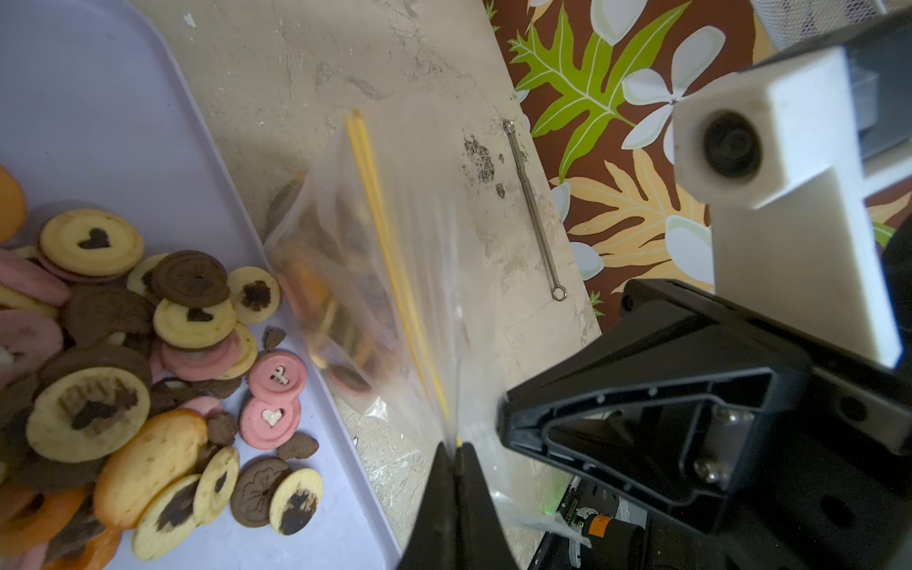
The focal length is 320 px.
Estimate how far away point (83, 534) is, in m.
0.119
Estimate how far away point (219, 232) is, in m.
0.185
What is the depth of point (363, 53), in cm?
29.7
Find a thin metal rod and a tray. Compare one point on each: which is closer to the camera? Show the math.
Thin metal rod: pixel (558, 291), depth ≈ 44.7 cm
Tray: pixel (106, 139), depth ≈ 16.1 cm
Comparison: 16.1 < 44.7
Closer to the camera: tray
